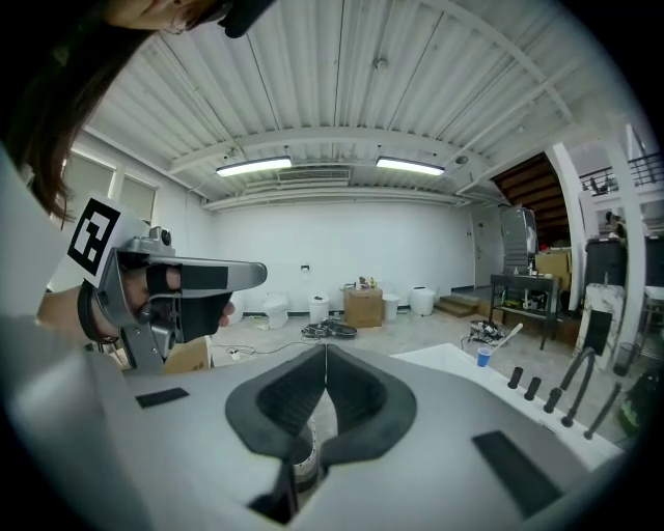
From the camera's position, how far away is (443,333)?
6.331 feet

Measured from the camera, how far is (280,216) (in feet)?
10.441

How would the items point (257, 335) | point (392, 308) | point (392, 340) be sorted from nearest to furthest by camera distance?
point (392, 340)
point (257, 335)
point (392, 308)

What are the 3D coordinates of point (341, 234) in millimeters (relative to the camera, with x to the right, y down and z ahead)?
(265, -707, 3227)

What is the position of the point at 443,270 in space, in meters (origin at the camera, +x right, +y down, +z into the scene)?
(2.766, 0.038, 3.297)

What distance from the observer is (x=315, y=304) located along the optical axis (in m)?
2.588

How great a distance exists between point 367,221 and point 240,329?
329.9 cm

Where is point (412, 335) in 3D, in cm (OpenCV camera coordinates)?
(121.6, 98.0, 203.1)

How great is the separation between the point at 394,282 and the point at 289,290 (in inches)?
89.41

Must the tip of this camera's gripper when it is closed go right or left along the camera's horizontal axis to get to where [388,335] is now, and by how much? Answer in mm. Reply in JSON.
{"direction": "right", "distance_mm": 884}

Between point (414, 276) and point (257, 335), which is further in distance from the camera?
point (414, 276)

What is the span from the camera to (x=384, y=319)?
2.763 metres

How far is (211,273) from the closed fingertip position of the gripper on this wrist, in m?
0.101

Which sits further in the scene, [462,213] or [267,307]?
[462,213]

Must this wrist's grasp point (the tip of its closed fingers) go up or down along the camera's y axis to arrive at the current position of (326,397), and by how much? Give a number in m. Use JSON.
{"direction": "down", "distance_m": 1.000}

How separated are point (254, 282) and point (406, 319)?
3.081 meters

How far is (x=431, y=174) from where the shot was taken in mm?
2520

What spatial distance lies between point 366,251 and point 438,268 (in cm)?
184.1

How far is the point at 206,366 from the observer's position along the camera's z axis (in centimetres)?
114.0

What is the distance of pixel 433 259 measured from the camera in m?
3.283

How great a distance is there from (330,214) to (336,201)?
0.991 feet

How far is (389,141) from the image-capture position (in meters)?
1.643

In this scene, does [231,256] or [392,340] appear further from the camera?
[231,256]

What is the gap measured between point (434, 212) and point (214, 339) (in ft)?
16.933

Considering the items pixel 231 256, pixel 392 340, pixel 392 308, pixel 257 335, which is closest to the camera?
pixel 392 340

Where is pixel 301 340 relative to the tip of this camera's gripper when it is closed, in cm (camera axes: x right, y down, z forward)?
(-39.5, 99.2, 202.5)

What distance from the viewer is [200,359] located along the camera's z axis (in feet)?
3.524
